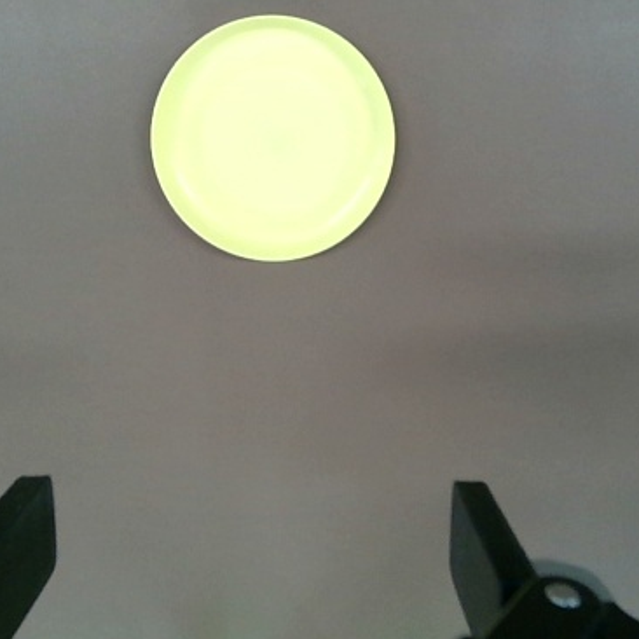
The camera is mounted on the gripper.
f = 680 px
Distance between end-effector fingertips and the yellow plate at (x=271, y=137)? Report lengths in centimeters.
39.2 cm

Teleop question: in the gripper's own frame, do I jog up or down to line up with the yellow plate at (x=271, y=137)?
up

